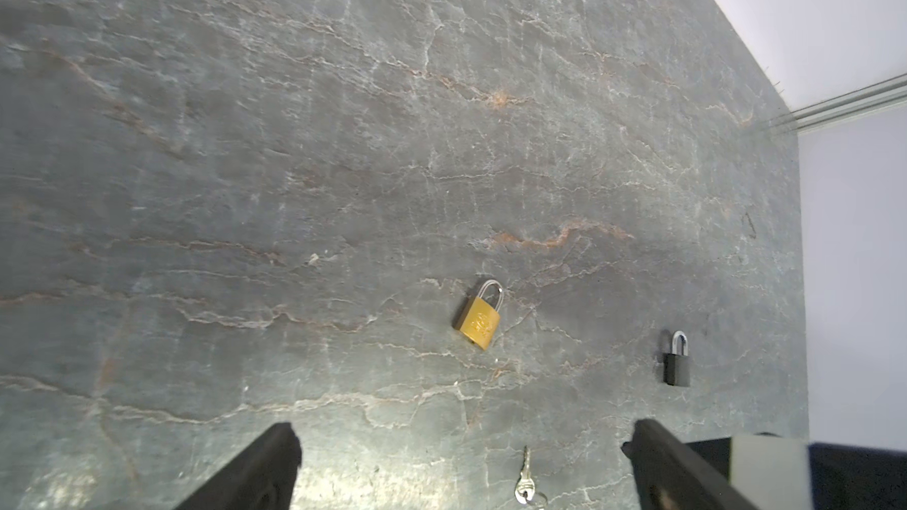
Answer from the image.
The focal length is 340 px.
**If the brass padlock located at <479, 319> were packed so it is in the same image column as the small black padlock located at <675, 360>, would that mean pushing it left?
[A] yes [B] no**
B

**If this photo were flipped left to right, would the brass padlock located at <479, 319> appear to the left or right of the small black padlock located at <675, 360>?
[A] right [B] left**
A

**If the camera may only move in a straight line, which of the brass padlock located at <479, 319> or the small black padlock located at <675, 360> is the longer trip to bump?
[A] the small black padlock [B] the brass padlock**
A

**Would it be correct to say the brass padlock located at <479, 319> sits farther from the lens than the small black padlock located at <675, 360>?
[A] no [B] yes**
A

